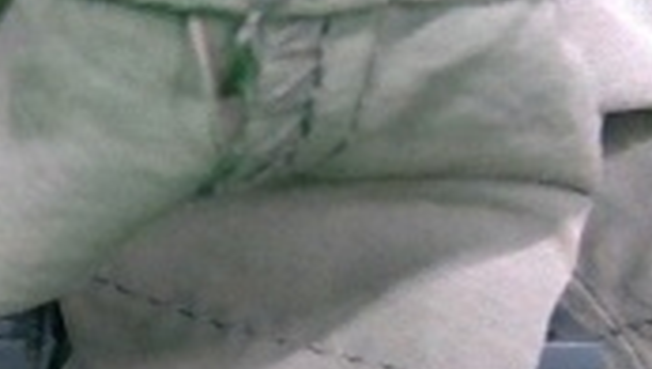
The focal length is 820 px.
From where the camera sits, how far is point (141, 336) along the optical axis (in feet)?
0.24

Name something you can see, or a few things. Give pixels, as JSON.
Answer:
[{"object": "olive garment", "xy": [269, 160]}]

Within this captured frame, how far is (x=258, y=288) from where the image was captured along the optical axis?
0.232 ft

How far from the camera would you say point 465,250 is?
0.235 ft

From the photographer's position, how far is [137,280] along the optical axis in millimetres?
72

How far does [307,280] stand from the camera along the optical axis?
0.07 meters

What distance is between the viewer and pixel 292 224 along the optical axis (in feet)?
0.23

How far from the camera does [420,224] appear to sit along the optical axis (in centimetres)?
7.1

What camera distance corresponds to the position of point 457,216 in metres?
0.07
